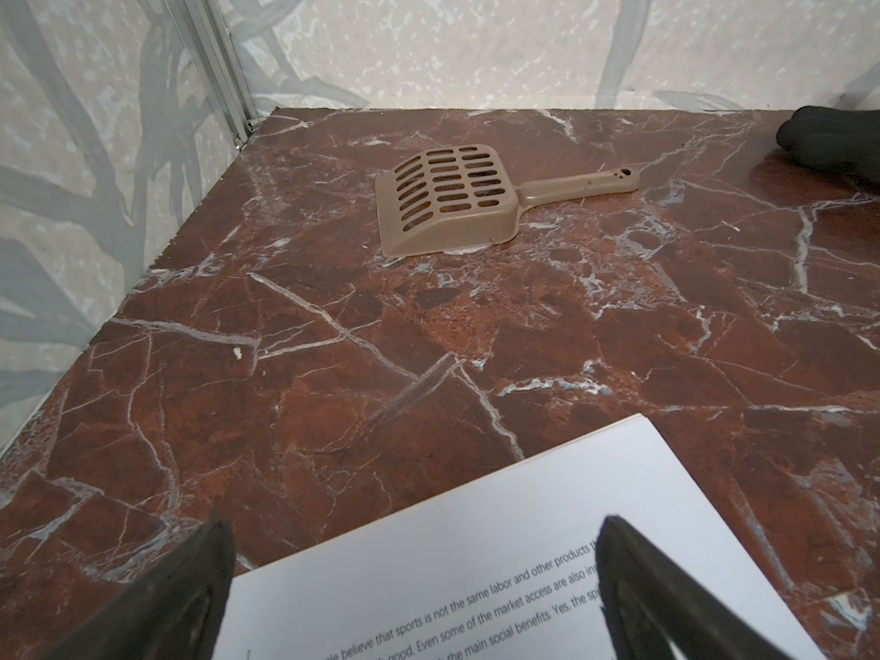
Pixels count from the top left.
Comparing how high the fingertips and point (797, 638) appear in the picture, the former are higher.
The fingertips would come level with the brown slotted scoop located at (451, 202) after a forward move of 0.191 m.
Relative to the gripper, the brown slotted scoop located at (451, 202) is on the right.
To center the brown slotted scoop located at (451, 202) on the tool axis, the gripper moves 0.027 m right and 0.047 m up.
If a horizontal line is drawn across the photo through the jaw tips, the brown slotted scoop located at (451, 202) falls above it.
